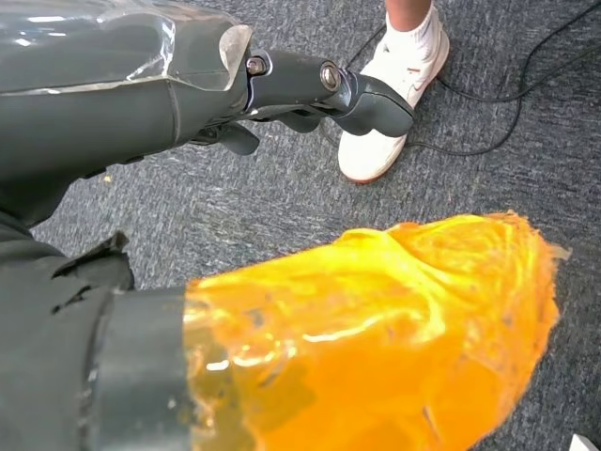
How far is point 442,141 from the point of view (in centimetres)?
64.0

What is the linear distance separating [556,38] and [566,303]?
0.390 metres

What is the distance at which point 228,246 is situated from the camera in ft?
2.445

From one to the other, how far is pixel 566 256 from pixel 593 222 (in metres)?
0.059

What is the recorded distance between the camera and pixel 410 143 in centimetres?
65.8

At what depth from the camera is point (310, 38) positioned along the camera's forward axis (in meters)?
0.755

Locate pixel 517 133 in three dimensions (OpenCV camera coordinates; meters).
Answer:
(0.325, -0.137, 0.600)

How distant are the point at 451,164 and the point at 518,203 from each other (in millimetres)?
113

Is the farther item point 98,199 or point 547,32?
point 98,199

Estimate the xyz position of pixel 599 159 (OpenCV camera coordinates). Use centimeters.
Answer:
(41.8, -9.2, 55.7)

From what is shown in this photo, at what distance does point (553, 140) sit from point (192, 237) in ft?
2.045

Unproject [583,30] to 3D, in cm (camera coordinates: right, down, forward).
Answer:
(41.4, -28.5, 58.2)

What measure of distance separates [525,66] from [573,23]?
0.086 metres

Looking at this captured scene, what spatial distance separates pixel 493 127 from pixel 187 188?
0.555 metres

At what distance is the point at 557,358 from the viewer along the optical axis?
0.547 metres

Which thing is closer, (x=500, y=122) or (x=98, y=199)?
(x=500, y=122)

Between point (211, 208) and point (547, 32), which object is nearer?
point (547, 32)

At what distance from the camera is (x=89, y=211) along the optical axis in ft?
2.869

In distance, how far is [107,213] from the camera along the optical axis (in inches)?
33.68

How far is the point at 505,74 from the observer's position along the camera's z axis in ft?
2.019

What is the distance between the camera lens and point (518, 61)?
61.1 cm
